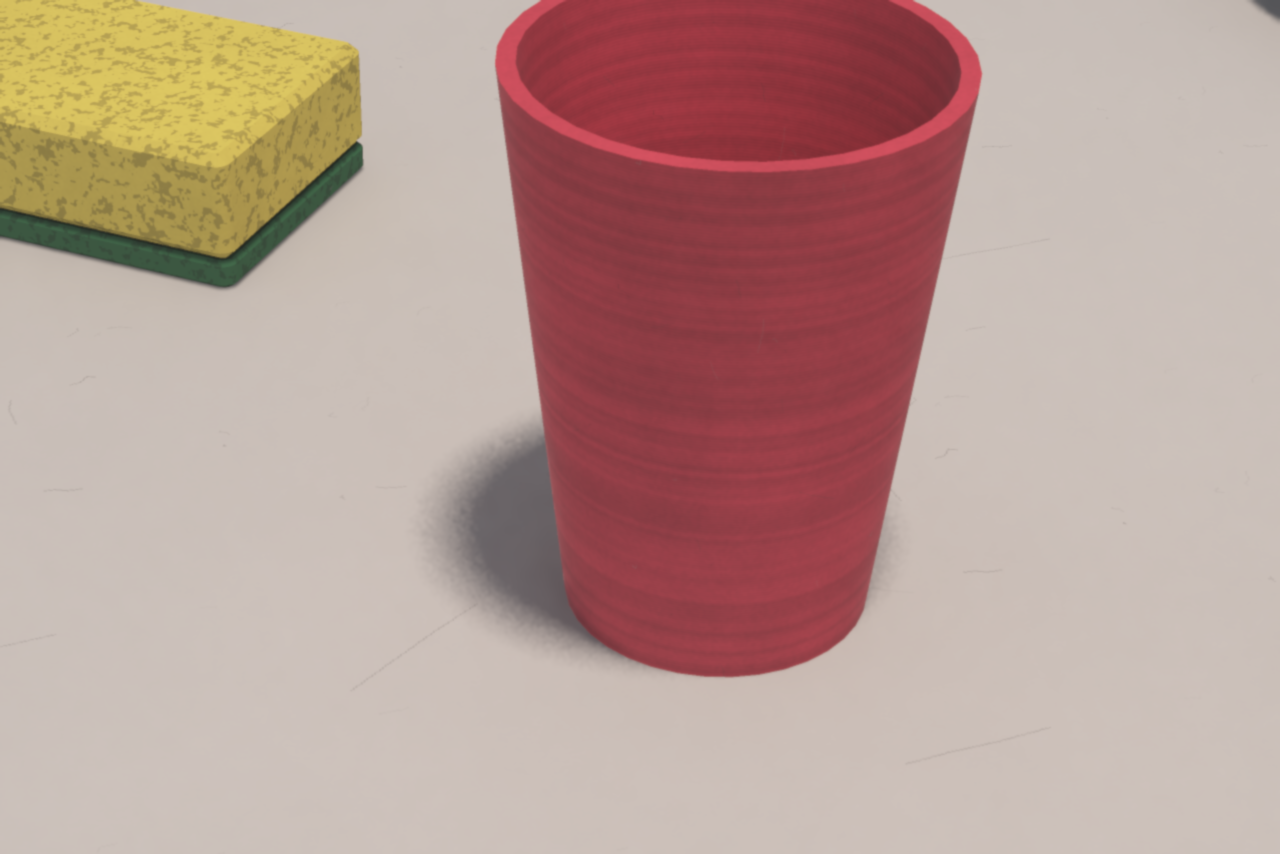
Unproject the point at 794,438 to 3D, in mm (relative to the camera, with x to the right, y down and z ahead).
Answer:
(23, 2, 400)

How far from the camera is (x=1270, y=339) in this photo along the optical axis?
0.52 metres

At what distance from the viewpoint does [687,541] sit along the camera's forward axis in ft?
1.35

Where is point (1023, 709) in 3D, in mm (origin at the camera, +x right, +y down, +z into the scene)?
(60, 44, 423)

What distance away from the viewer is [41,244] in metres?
0.54

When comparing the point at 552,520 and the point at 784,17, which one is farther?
the point at 552,520

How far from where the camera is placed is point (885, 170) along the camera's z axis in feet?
1.23

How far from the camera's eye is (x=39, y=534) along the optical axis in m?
0.46

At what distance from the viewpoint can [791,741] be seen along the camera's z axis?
0.42 meters

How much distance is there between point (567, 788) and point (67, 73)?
21.1 cm

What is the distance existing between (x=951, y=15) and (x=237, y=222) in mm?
201

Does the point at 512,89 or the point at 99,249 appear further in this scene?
the point at 99,249

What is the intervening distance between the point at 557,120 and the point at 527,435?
0.378 feet

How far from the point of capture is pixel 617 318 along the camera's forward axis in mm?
390

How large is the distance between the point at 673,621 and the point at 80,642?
9.5 centimetres

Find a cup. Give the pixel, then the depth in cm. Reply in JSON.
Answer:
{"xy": [728, 301], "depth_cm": 38.2}

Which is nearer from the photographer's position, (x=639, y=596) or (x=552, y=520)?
(x=639, y=596)

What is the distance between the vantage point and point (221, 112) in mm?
528
